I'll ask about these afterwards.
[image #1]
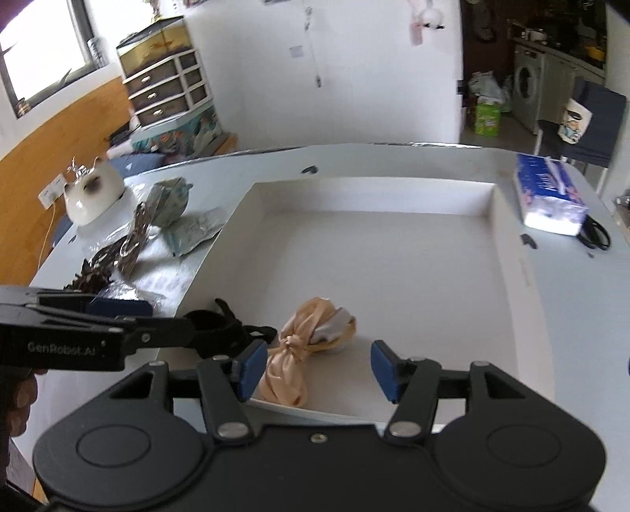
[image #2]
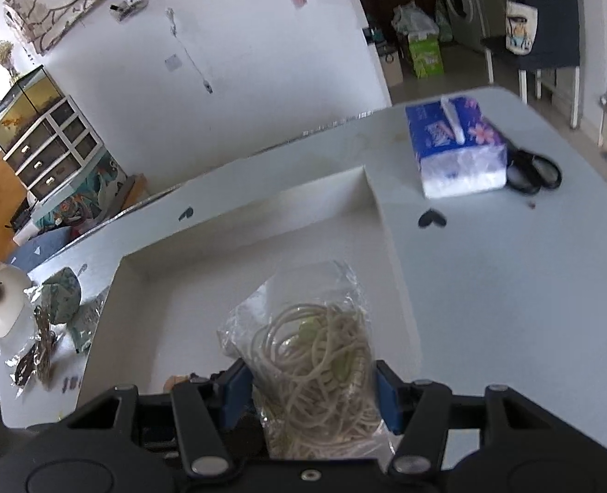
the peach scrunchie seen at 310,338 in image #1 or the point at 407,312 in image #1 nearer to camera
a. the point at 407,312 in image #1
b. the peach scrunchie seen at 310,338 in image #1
b
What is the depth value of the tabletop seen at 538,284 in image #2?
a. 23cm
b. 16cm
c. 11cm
a
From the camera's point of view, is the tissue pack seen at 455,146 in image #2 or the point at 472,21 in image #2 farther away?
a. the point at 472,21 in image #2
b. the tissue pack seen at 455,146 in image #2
a
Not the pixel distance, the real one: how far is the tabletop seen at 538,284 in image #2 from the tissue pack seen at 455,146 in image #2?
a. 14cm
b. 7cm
a
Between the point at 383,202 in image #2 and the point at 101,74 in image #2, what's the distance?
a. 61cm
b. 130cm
b
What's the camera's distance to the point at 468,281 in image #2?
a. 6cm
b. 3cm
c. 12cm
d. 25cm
d
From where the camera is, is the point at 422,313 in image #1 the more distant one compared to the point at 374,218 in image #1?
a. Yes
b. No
b
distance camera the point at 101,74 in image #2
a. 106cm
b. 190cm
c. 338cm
a
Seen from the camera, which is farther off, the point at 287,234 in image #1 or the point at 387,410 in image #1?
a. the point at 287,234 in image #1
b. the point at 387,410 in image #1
a
